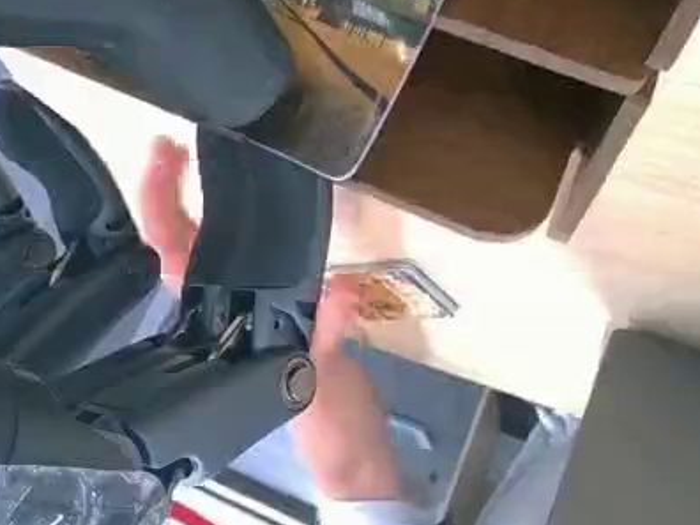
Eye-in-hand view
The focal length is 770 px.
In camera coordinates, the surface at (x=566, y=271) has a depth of 422 millimetres.
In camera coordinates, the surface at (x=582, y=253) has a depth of 398 millimetres.
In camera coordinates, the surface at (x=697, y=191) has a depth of 319 millimetres.
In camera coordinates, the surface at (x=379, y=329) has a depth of 620 millimetres.
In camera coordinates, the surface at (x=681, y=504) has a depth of 359 millimetres.
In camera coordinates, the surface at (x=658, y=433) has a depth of 384 millimetres.
